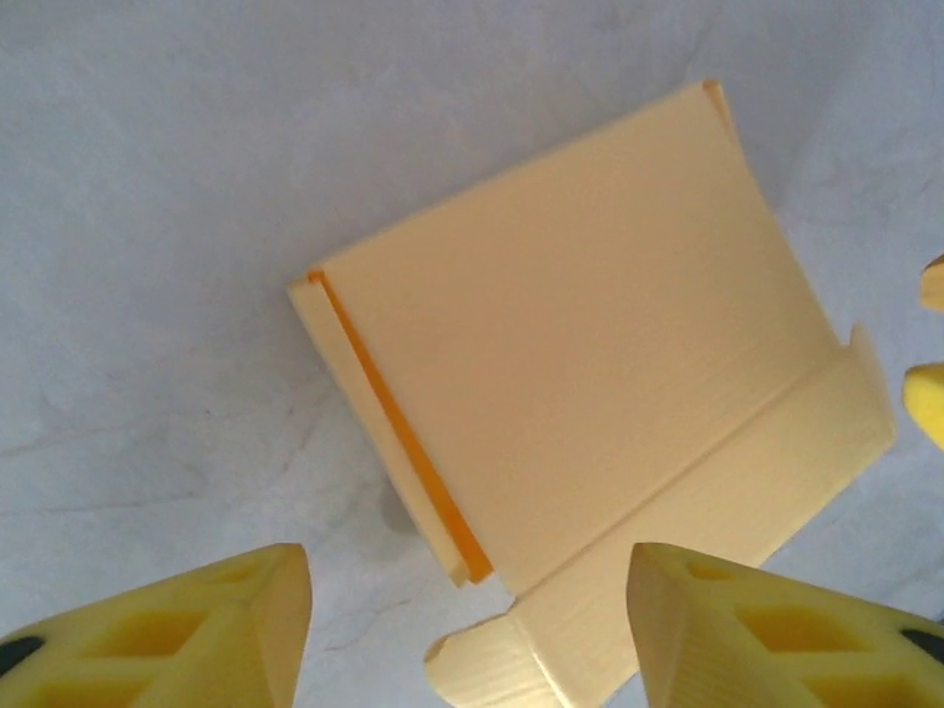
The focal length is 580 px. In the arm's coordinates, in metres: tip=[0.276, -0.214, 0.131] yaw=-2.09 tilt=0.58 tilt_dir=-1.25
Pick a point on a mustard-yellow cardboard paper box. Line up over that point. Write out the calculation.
Mustard-yellow cardboard paper box: pixel (587, 360)
Spot straight below the gripper: (334, 451)
Error right in the picture ≈ 0.064 m
Error up in the picture ≈ 0.031 m
Picture right, in the arm's axes = (cos(yaw), sin(yaw)) = (cos(-2.09), sin(-2.09)) = (-0.496, -0.868)
Picture up, in the arm's axes = (-sin(yaw), cos(yaw)) = (0.868, -0.496)
Move = error right × picture right + error up × picture up = 0.064 × (-0.496, -0.868) + 0.031 × (0.868, -0.496) = (-0.005, -0.071) m
Goal = tip + move = (0.276, -0.214) + (-0.005, -0.071) = (0.271, -0.285) m
Distance to move = √((-0.005)² + (-0.071)²) = 0.071 m
Lined up before the move (within 0.02 m)? 0.071 ≥ 0.02, so no
